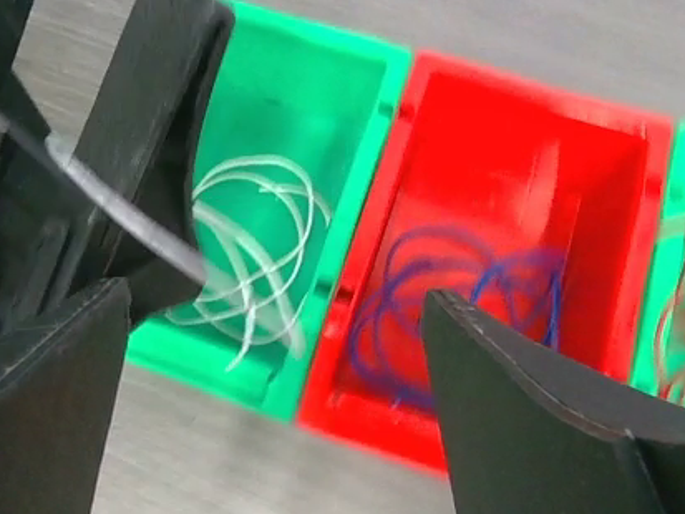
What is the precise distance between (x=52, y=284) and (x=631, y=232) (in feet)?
0.778

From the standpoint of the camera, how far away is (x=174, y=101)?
0.136 metres

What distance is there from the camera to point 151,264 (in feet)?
0.602

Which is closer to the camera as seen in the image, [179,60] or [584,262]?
[179,60]

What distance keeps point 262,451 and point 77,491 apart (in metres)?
0.223

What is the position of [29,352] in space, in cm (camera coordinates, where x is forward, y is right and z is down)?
(9.6, -4.8, 1.5)

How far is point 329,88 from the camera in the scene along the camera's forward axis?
1.135 feet

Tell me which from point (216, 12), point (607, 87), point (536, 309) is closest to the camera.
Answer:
point (216, 12)

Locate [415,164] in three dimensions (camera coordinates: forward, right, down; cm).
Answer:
(36.9, 4.0, -5.2)

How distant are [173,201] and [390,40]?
26.3cm

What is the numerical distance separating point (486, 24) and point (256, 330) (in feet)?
0.768

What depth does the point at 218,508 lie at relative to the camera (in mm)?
320

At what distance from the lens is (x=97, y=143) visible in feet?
0.475

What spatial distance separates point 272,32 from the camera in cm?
31.0

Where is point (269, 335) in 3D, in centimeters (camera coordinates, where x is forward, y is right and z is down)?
(34.0, -3.9, 4.1)

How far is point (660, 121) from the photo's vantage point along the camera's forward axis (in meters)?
0.299

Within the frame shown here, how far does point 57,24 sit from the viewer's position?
15.42 inches

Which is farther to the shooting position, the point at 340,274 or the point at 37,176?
the point at 340,274

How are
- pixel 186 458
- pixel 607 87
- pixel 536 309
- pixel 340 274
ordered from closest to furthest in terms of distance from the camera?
pixel 340 274, pixel 186 458, pixel 536 309, pixel 607 87

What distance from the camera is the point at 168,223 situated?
0.177 meters

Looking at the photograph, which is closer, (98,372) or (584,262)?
(98,372)

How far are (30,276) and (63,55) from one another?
0.287m

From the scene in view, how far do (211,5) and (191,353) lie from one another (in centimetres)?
19.9
